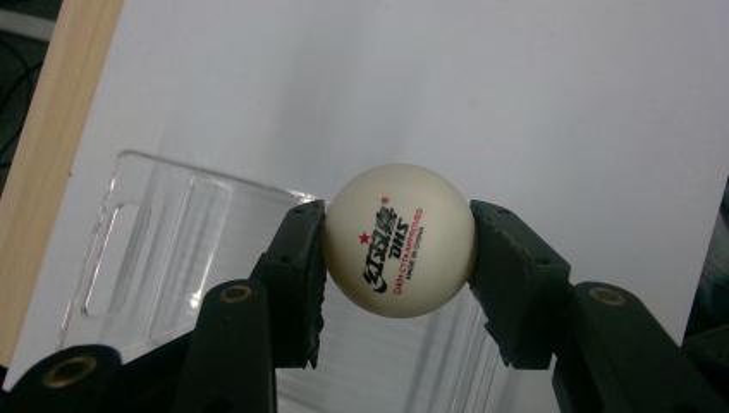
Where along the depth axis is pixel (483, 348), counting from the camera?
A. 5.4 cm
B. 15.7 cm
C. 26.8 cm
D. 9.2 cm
C
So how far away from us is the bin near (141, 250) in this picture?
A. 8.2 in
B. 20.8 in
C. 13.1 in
C
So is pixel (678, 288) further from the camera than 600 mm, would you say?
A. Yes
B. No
B
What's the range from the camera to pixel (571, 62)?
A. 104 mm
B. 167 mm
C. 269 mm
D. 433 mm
C
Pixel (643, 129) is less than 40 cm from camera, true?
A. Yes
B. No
A
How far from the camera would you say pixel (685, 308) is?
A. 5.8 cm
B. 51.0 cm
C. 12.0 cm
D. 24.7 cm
D
